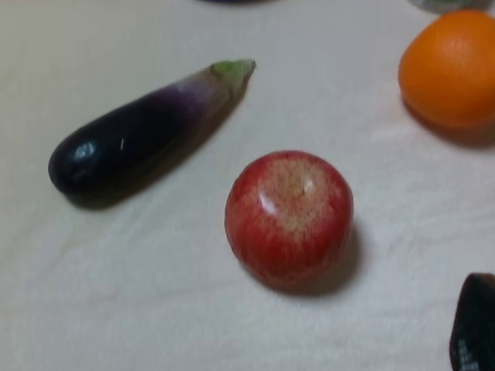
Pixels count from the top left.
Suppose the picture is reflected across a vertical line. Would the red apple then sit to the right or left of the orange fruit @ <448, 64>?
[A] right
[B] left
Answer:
[A] right
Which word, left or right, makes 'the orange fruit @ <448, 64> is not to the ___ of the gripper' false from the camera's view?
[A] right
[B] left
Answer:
[A] right
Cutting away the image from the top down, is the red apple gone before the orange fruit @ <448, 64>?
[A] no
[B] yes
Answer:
[A] no
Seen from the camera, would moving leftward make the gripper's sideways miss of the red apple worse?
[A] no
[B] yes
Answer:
[B] yes
